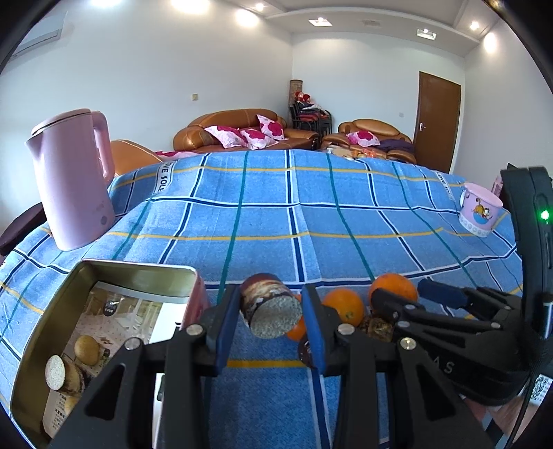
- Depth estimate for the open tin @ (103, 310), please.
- Depth: 155 mm.
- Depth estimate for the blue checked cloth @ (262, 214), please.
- Depth: 306 mm.
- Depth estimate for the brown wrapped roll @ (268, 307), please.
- Depth: 108 mm.
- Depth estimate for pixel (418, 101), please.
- Depth: 2540 mm.
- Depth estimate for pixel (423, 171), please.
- Depth: 369 mm.
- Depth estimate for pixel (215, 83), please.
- Depth: 2225 mm.
